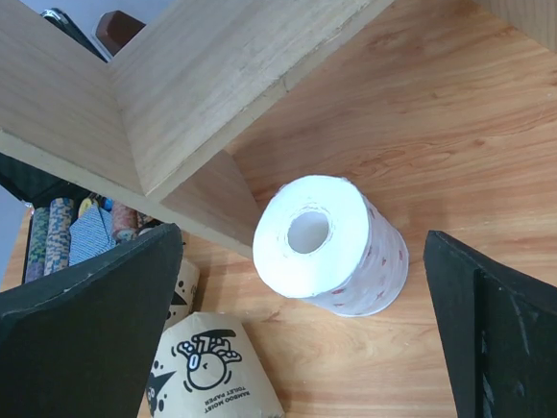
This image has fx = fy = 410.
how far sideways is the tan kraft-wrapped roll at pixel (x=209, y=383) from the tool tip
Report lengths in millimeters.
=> Left: 89 mm.
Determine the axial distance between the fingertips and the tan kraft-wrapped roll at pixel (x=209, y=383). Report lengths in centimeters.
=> 1.5 cm.
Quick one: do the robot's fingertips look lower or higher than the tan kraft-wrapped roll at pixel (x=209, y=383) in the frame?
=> Higher.
